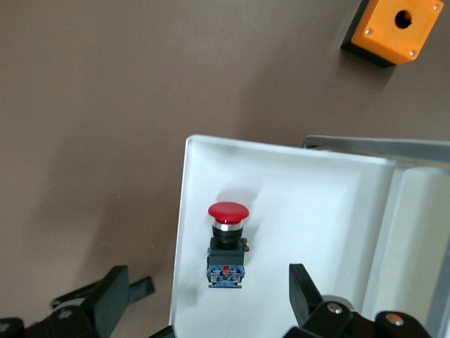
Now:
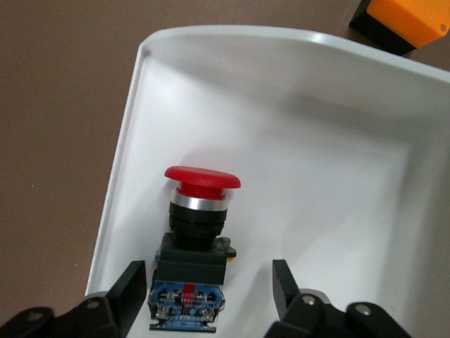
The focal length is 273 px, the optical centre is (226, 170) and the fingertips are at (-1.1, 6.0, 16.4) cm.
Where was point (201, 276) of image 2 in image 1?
[231, 261]
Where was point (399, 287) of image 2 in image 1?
[354, 259]
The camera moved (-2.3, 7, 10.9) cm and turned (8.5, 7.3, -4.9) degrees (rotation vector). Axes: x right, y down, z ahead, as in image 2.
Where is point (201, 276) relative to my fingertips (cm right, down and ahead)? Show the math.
In image 1: (231, 261)
Lens distortion: small
With the camera's turn undone = (231, 261) rotated by (-8.5, -7.3, 4.9) degrees = (185, 308)
Shift in y = 308 - 276 = 32 px
Pixels from centre = 308 - 170 = 138 px
Depth = (focal length * move down - pixels from centre * move ahead) / shift = (273 * 7 - 138 * 10.9) / 32 = (1911 - 1504.2) / 32 = 406.8 / 32 = 12.7 cm
Right of the camera = (x - centre x) * depth / focal length = (201 - 226) * 12.7 / 273 = -1.2 cm
Down from the camera = (y - centre y) * depth / focal length = (276 - 170) * 12.7 / 273 = 4.9 cm
From the fingertips = (right, down, depth) - fingertips = (-1.2, 4.9, 12.7) - (-1.1, 6.0, 16.4) = (-0.1, -1.1, -3.7) cm
Between the fingers? maybe
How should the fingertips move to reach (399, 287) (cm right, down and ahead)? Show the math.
In image 1: (354, 259)
Lens distortion: small
With the camera's turn undone = (354, 259) rotated by (-8.5, -7.3, 4.9) degrees = (311, 310)
Shift in x = 311 - 399 = -88 px
Pixels from centre = 311 - 226 = 85 px
Depth = (focal length * move right - pixels from centre * move ahead) / shift = (273 * (-2.3) - 85 * 10.9) / (-88) = (-627.9 - 926.5) / (-88) = -1554.4 / (-88) = 17.7 cm
Right of the camera: about 11.4 cm
Down from the camera: about 7.7 cm
From the fingertips = (right, down, depth) - fingertips = (11.4, 7.7, 17.7) - (-1.1, 6.0, 16.4) = (12.5, 1.7, 1.3) cm
Between the fingers? no
